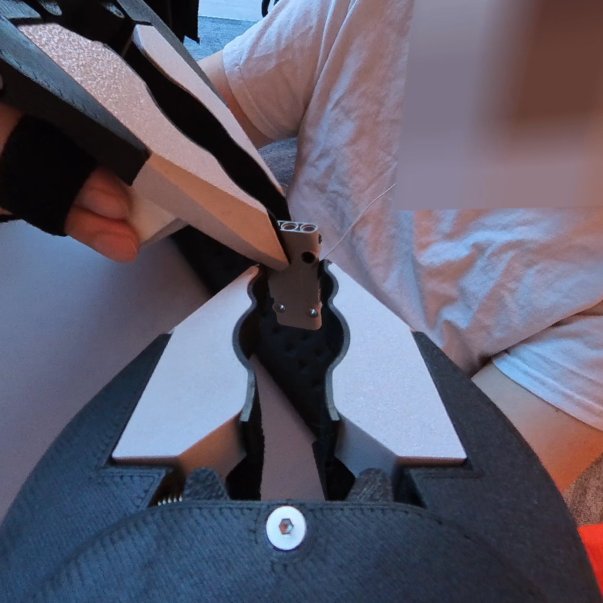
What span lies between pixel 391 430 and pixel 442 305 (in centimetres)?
26.0

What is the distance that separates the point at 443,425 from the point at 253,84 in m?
0.346

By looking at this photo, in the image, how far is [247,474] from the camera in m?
0.278

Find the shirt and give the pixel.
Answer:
(393, 158)

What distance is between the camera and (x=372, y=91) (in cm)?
28.9

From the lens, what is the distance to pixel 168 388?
0.078 metres

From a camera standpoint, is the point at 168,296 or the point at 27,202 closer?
the point at 27,202

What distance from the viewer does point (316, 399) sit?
316mm

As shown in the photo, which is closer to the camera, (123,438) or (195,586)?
(195,586)

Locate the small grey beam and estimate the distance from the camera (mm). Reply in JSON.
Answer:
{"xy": [298, 278], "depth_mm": 143}

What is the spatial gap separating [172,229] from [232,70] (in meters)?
0.267

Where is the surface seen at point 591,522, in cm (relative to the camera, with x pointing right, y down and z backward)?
(108.5, 82.6, -127.6)

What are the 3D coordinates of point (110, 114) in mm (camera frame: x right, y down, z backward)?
(-53, -52, -90)

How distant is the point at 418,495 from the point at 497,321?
0.254 meters

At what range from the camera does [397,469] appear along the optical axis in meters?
0.064

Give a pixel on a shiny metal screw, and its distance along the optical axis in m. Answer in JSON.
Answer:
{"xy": [286, 529], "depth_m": 0.054}

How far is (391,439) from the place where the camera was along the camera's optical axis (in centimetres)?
6.7

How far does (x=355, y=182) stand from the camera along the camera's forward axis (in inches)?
12.37

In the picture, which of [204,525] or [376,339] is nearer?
[204,525]

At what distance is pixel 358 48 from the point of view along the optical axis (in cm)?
27.9
